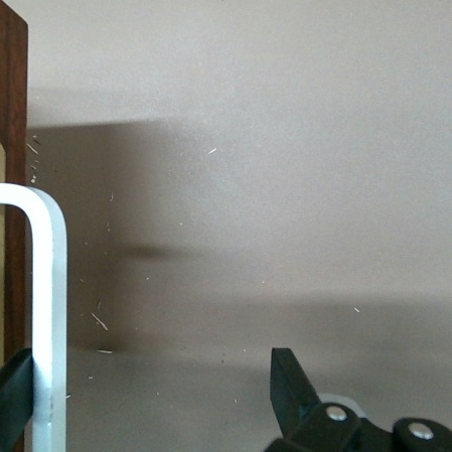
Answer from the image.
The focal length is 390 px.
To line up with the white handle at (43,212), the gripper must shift left.
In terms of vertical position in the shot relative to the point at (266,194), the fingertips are further down.
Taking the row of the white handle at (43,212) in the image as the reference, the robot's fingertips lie below it.
